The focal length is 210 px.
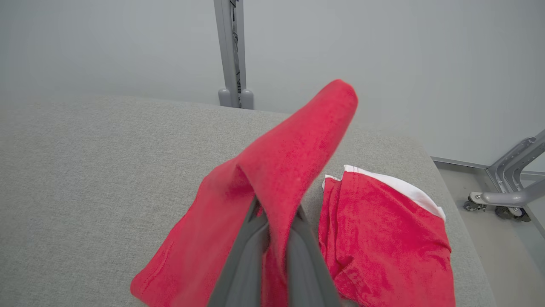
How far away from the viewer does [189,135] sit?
340 millimetres

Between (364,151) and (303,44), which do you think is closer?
(364,151)

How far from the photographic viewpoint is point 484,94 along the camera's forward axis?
22.34 inches

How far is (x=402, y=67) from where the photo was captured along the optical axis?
0.551 metres

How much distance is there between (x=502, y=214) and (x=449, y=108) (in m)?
0.495

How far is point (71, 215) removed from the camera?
239 mm

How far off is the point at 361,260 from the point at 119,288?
231 mm

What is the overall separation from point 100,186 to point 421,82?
2.485 feet

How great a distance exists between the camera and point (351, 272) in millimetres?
169

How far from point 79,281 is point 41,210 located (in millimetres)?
112

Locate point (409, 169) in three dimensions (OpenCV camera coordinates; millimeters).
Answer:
(225, -2, 340)

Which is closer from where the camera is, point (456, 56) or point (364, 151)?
point (364, 151)

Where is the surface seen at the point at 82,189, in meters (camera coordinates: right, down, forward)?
(-0.242, 0.023, 0.261)

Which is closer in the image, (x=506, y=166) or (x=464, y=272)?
(x=464, y=272)

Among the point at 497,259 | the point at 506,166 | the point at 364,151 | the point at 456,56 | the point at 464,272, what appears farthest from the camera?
the point at 506,166

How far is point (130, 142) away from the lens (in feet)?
1.046

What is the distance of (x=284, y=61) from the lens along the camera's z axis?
1.906 feet

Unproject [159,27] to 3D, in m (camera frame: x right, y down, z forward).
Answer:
(-0.296, -0.375, 0.539)

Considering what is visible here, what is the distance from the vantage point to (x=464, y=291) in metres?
0.225

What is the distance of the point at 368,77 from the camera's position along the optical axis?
1.915 feet

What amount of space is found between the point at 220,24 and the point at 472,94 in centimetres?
72.2

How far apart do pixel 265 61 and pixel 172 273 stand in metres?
0.571

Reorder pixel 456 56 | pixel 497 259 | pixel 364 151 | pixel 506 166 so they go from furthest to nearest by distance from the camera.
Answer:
1. pixel 506 166
2. pixel 497 259
3. pixel 456 56
4. pixel 364 151
